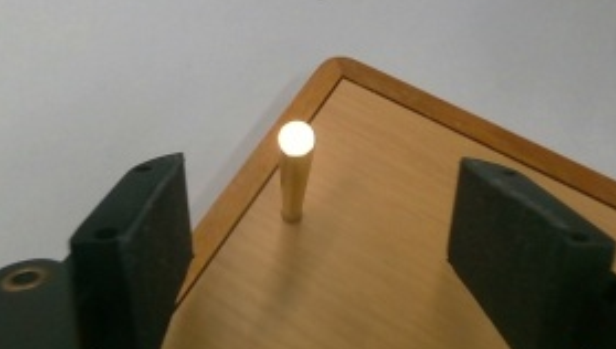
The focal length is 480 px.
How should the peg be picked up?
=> Close the jaws gently around its sides and lift it straight up, so it doesn't tip over.
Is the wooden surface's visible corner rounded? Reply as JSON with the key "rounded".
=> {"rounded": true}
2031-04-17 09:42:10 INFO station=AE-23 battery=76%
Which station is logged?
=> The logged station is AE-23.
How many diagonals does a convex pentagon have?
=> A convex pentagon has five diagonals.
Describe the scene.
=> A slim, pale peg with a bright top stands on a light brown wooden surface with a darker brown border. Two dark gripper jaws reach in from the left and right. Beyond the wood is a plain grey area.
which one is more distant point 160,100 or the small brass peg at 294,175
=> point 160,100
